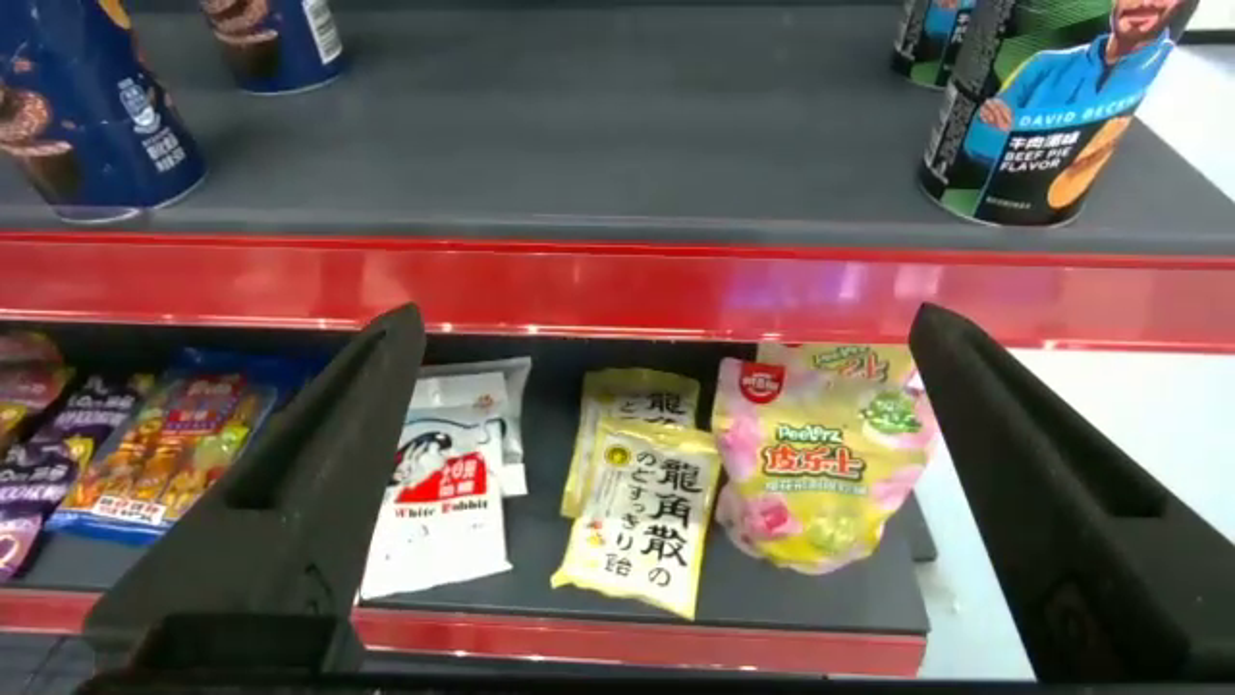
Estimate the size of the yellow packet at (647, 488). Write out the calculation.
Real span: about 18.4 cm
Edge pixels: (622, 597), (662, 426)
Apparent span = sqrt((662 - 622)^2 + (597 - 426)^2) = 176 px
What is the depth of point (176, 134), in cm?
27.5
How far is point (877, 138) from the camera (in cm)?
31.8
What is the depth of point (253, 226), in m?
0.27
